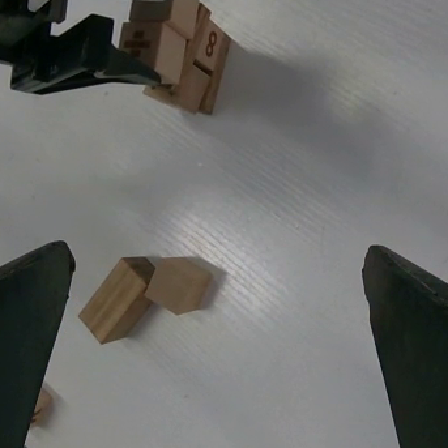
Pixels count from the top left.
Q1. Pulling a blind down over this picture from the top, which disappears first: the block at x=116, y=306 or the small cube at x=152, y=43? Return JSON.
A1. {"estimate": "the small cube"}

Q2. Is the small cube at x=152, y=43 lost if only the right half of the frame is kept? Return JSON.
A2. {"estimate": "yes"}

